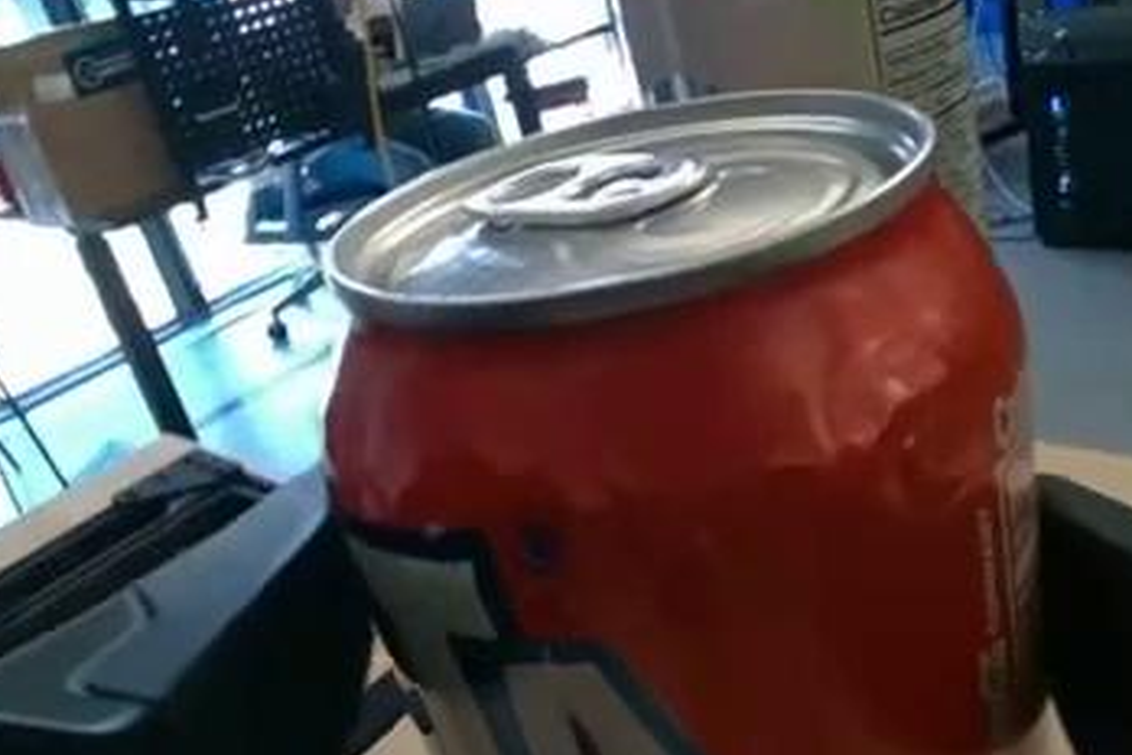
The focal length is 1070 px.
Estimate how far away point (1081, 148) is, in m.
2.777
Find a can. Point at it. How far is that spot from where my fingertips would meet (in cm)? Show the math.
Where the fingertips would meet: at (727, 517), depth ≈ 10.9 cm
Can: at (684, 476), depth ≈ 7.3 cm
Ahead = object depth - fingertip depth = 7.3 - 10.9 = -3.6 cm
Right of the fingertips ≈ -0.6 cm
Down from the fingertips ≈ -0.9 cm
Total distance = √(ahead² + right² + down²) = √((-3.6)² + (-0.6)² + (-0.9)²) = 3.8 cm
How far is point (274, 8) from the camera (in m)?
2.289
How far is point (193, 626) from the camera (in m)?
0.069
